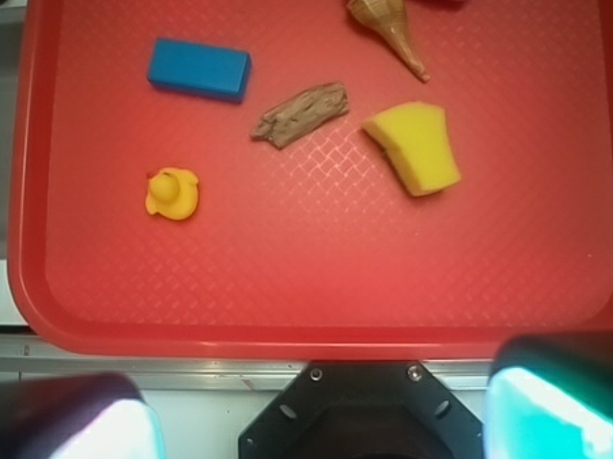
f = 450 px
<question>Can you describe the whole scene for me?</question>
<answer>A red tray with a textured surface holds several small items, including a toy duck, a blue block, a brown piece that looks like driftwood, a yellow spongy piece and a spiral shell. Part of a black gripper mount shows at the bottom, with blurry fingertips on either side of it.</answer>
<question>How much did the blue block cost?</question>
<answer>I can't tell the block's price from a photo.</answer>
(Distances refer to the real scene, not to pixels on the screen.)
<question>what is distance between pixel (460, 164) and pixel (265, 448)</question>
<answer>21.1 cm.</answer>
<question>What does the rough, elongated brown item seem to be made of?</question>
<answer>It seems to be made of wood.</answer>
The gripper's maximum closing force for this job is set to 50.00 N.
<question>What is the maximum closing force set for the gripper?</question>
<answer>50.00 N</answer>
